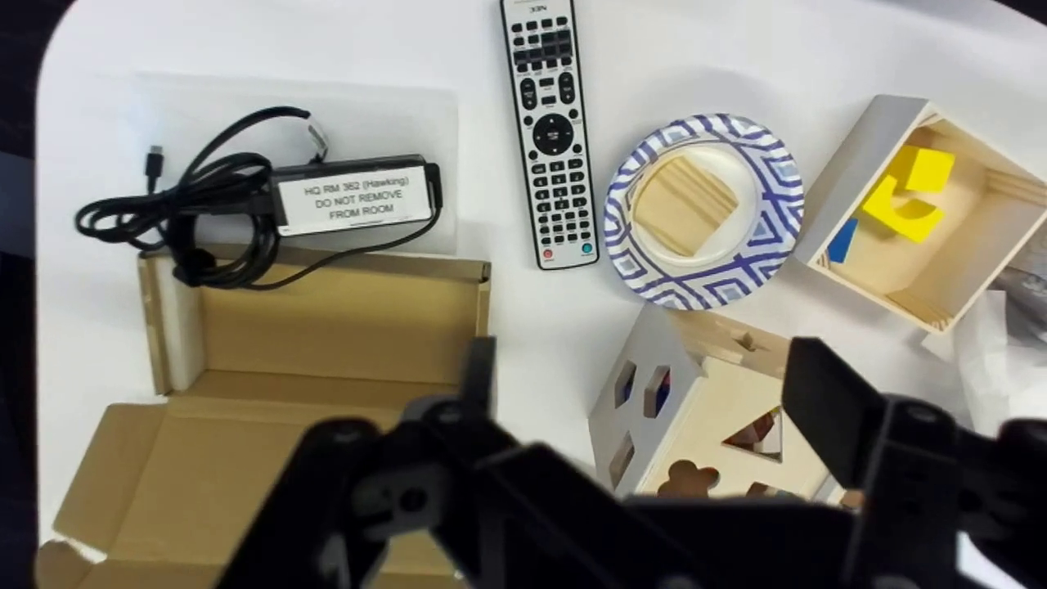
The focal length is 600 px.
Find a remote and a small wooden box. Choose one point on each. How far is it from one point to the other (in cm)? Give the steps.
Remote: at (552, 140), depth ~ 44.8 cm
Small wooden box: at (973, 238), depth ~ 48.0 cm
Difference across the image ~ 34.5 cm
Depth difference = 48.0 - 44.8 = 3.2 cm
Distance = sqrt(difference across the image**2 + depth difference**2) = sqrt(34.5**2 + 3.2**2) = 34.6 cm
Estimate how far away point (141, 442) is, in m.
0.450
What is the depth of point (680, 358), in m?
0.422
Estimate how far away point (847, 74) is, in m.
0.452
